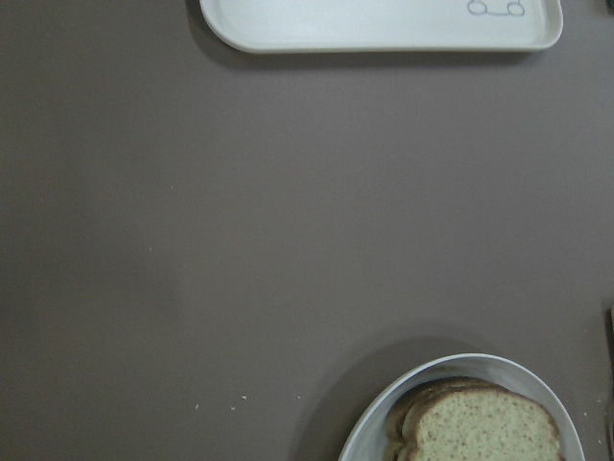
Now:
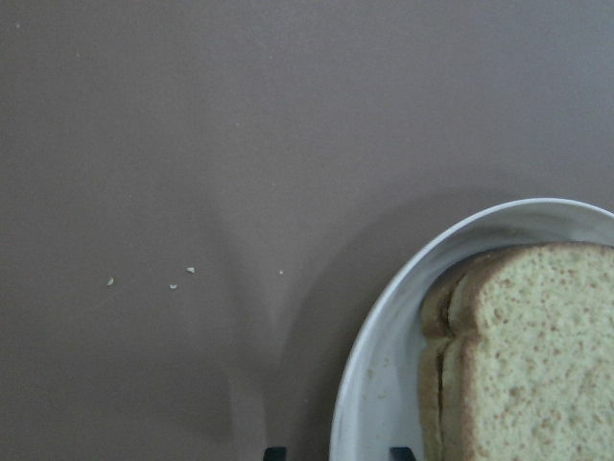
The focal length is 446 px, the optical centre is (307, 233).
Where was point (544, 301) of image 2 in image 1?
[459, 426]
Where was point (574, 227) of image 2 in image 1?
[487, 367]
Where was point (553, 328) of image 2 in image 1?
[463, 444]
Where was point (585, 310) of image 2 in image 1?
[484, 432]
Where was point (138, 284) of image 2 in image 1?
[213, 405]
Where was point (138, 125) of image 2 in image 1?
[218, 305]
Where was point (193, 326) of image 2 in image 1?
[244, 431]
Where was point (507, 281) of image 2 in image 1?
[436, 414]
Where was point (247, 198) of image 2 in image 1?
[281, 348]
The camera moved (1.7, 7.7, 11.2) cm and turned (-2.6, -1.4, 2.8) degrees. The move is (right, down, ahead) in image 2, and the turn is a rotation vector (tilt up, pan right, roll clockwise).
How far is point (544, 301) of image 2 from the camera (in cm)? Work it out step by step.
Same point in image 1: (459, 426)
Lens distortion: small
Without the rotation = (459, 426) rotated by (2.6, 1.4, -2.8) degrees = (477, 396)
Disparity in y = 396 - 301 = 95 px
Pixels from centre = 396 - 233 = 163 px
Depth = (focal length · move down - pixels from centre · move ahead) / disparity = (446 · 7.7 - 163 · 11.2) / 95 = (3434.2 - 1825.6) / 95 = 1608.6 / 95 = 16.9 cm
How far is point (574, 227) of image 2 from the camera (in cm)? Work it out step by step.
Same point in image 1: (487, 367)
Lens distortion: small
Without the rotation = (487, 367) rotated by (2.6, 1.4, -2.8) degrees = (503, 337)
Disparity in y = 337 - 227 = 110 px
Pixels from centre = 337 - 233 = 104 px
Depth = (focal length · move down - pixels from centre · move ahead) / disparity = (446 · 7.7 - 104 · 11.2) / 110 = (3434.2 - 1164.8) / 110 = 2269.4 / 110 = 20.6 cm
